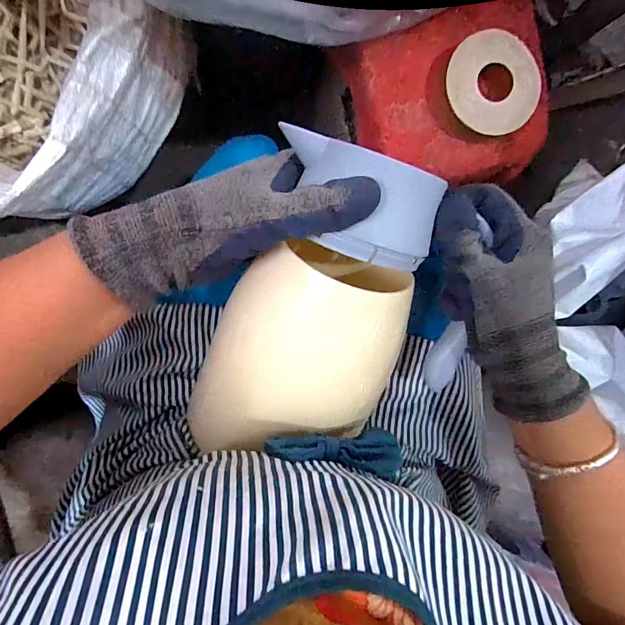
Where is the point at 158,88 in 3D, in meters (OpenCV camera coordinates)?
(-0.164, -0.240, 0.435)

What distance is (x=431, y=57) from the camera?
429mm

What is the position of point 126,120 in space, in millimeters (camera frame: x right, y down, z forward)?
(-182, -188, 398)

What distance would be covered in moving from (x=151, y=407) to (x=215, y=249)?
21.0 cm

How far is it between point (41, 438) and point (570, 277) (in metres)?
0.78

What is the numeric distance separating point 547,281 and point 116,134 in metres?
0.40

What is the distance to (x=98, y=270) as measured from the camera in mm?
205

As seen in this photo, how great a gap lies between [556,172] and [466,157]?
625 millimetres

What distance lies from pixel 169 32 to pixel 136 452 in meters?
0.43

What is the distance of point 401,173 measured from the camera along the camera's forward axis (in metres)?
0.22

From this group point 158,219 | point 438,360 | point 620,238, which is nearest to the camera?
point 158,219

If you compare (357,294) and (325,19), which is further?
(325,19)

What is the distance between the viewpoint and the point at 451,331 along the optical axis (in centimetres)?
30.8

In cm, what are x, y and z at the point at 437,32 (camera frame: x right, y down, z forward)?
(13.1, -29.4, 42.8)

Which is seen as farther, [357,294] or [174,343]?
[174,343]

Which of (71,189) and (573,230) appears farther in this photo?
(573,230)

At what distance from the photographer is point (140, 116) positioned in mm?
418

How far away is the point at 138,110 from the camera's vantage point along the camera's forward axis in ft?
1.35

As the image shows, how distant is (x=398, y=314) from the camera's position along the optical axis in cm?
27.7

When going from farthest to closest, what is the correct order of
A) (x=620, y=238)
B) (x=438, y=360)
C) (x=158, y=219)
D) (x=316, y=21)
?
(x=620, y=238), (x=316, y=21), (x=438, y=360), (x=158, y=219)

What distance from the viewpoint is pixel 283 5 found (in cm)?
33.8

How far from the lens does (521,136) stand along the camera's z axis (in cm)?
44.1

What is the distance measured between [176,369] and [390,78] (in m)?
0.36
